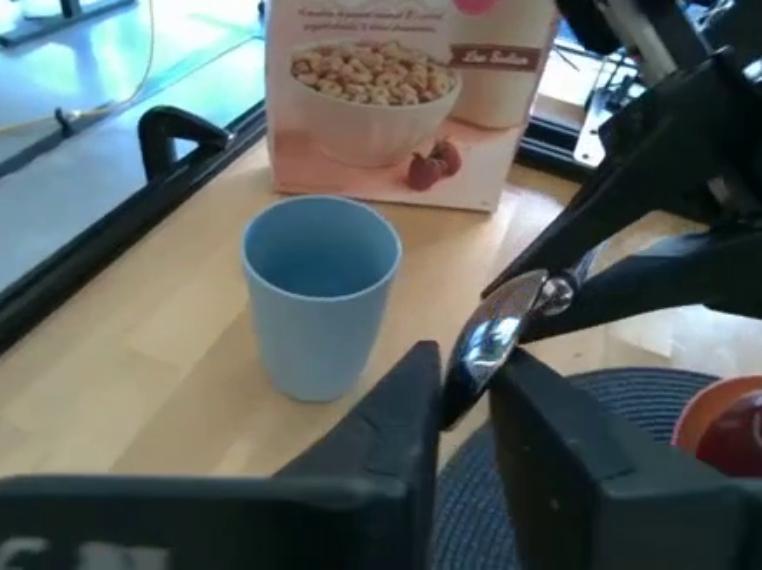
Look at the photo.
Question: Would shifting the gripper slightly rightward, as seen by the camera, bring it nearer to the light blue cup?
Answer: no

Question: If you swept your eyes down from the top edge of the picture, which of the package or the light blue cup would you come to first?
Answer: the package

